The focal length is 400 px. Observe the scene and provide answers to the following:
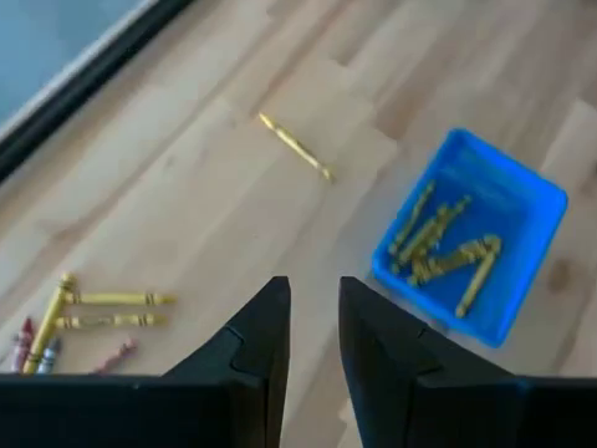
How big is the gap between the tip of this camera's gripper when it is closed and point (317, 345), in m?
0.25

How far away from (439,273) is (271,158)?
0.19 meters

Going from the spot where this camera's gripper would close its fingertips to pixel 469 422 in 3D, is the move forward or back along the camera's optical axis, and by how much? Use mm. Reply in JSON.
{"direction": "back", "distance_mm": 63}

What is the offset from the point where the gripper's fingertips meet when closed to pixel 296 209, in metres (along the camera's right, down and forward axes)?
(-0.007, -0.034, 0.273)

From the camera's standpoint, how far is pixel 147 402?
0.03m

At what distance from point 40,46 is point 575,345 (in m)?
1.76

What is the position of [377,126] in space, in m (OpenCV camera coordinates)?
(0.081, -0.101, 0.421)

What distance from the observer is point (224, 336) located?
0.229 feet

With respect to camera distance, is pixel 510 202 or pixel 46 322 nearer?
pixel 46 322

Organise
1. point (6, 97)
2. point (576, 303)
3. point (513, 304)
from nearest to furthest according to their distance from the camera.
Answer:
point (513, 304) → point (576, 303) → point (6, 97)

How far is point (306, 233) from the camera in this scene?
1.233 feet

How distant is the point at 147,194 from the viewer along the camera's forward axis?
1.214ft

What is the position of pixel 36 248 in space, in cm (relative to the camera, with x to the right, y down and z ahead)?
(-23.2, 2.1, 34.3)

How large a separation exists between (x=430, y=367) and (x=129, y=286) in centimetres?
32.8

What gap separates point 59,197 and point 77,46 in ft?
4.53

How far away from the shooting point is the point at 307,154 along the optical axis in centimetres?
39.9

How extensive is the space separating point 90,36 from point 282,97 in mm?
1404

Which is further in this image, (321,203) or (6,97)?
(6,97)

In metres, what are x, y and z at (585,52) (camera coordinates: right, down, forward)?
(0.334, -0.200, 0.484)

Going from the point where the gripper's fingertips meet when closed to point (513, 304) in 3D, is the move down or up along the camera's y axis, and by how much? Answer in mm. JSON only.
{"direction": "down", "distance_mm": 42}

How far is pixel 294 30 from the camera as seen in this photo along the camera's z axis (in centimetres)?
44.9

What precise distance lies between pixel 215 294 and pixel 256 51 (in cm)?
26.3

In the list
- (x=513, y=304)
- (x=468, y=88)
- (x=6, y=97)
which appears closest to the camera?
(x=513, y=304)

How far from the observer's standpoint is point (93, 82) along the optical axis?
0.39 m

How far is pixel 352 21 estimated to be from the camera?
1.516ft

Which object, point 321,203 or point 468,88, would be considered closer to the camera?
point 321,203

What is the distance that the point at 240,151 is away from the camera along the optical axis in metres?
0.40
